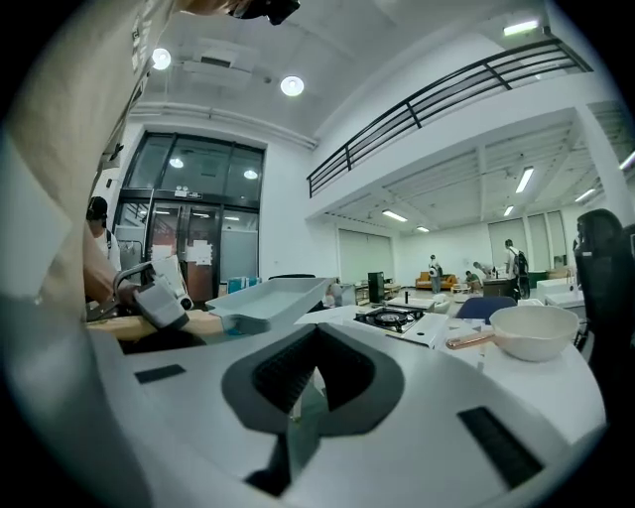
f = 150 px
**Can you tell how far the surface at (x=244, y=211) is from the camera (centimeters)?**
~337.9 cm

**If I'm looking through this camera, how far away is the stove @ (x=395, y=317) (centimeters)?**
~48.5 cm

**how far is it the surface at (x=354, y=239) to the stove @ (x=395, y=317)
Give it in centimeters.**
~472.7 cm

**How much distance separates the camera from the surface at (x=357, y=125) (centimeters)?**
~267.3 cm

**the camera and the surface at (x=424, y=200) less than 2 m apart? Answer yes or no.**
no

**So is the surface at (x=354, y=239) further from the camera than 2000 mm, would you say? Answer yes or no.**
yes

